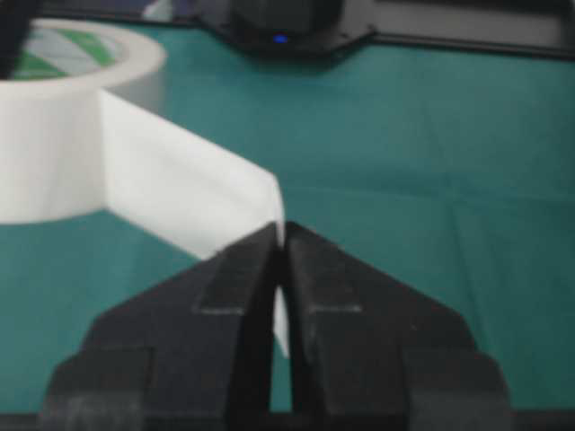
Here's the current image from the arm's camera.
Tell me how far into the scene the point at column 430, row 14 sits, measured from the camera. Give it in cm.
Answer:
77.5 cm.
Looking at this photo, is the point at column 369, row 233 farther from the camera than the point at column 381, row 329?
Answer:
Yes.
Looking at this photo, what's the depth of the point at column 207, row 350 (cm)?
Answer:
7.9 cm.
